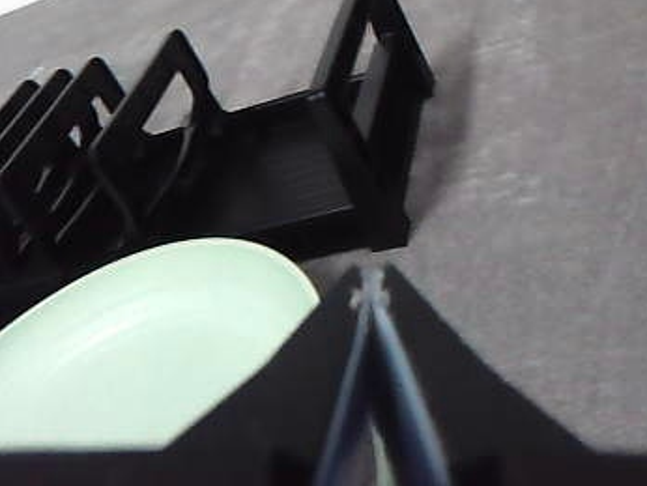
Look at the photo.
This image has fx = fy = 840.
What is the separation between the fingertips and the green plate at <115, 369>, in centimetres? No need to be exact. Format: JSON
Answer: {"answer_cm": 25}
